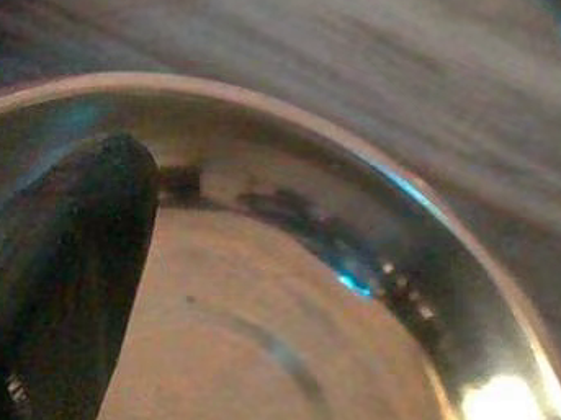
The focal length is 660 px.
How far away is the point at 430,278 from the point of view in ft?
0.56

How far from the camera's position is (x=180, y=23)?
0.709ft

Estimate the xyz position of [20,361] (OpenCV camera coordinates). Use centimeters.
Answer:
(-2.4, 1.4, 6.4)

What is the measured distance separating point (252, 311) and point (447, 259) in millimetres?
51

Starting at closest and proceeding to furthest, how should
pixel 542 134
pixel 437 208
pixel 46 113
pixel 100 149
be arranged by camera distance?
1. pixel 100 149
2. pixel 46 113
3. pixel 437 208
4. pixel 542 134

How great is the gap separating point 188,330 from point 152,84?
0.06m

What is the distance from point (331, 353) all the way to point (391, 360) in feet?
0.05

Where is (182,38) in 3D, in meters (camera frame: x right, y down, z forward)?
(-0.032, -0.056, 0.211)

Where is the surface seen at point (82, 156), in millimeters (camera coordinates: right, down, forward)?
(-25, -7, 87)

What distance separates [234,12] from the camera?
233 millimetres

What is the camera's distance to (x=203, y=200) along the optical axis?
0.17 meters

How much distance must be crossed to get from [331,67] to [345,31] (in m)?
0.03

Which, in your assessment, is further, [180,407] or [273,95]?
[273,95]

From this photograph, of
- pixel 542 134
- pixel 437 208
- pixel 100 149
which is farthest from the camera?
pixel 542 134

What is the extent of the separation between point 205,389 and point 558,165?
17.5 cm

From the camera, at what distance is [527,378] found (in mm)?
164

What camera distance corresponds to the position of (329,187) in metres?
0.17

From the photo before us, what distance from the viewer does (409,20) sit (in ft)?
0.93

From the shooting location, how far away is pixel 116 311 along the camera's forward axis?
3.39 inches

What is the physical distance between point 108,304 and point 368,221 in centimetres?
10.1

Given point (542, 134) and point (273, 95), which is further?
point (542, 134)

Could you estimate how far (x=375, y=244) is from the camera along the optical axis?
0.17 meters

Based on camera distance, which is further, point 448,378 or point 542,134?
point 542,134
